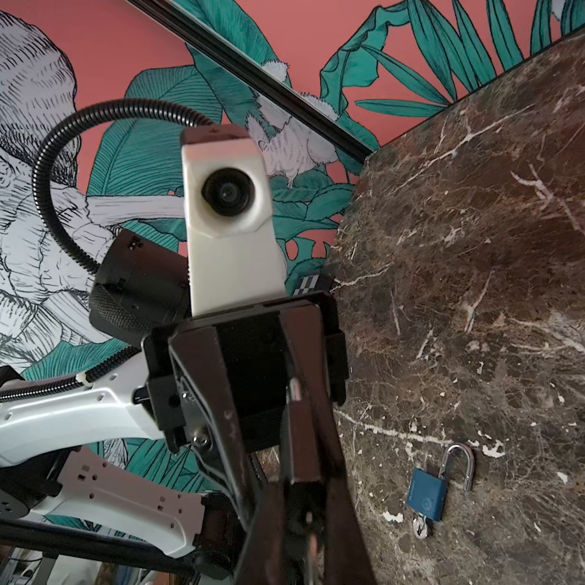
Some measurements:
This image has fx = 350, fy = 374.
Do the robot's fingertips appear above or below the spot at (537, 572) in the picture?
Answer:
above
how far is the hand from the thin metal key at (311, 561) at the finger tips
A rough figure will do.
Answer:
approximately 17 millimetres
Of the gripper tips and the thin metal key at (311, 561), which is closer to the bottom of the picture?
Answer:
the thin metal key at (311, 561)
